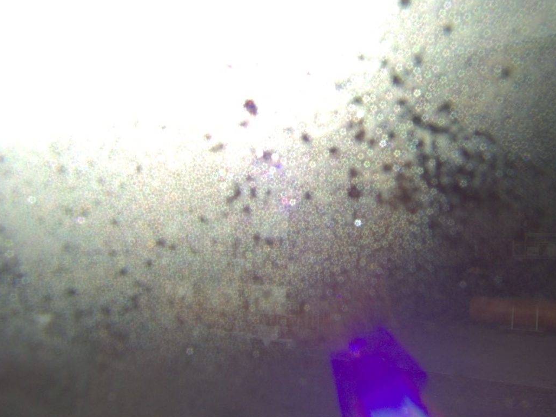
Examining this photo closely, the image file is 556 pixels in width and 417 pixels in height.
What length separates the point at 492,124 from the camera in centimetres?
1378

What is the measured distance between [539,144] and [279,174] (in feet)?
30.2

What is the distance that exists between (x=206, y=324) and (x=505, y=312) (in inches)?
223

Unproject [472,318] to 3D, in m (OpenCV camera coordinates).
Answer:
(3.90, 2.12, 10.29)

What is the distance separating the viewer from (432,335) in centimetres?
960

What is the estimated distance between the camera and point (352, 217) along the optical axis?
2383 centimetres

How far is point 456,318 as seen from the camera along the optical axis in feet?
39.5

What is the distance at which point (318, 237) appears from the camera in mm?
9120

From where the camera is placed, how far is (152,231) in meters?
10.4

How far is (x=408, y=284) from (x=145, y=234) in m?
5.87

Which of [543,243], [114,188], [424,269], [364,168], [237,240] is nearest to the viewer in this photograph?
[237,240]

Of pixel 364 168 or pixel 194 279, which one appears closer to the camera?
pixel 194 279

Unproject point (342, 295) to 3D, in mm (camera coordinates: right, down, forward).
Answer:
(1208, 1549, 9748)

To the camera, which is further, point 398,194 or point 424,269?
point 398,194

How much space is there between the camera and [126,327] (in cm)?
921

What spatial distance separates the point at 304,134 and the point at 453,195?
8.17 meters

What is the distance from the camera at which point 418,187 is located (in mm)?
21410

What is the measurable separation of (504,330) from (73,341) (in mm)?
7686

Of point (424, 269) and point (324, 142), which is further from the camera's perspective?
point (324, 142)

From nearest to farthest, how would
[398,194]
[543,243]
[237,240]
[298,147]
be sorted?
[237,240] → [543,243] → [298,147] → [398,194]

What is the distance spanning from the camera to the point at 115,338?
9.02 meters

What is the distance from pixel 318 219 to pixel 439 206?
44.8 feet

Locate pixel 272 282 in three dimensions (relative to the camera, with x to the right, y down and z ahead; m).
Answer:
(-0.08, 1.20, 9.01)
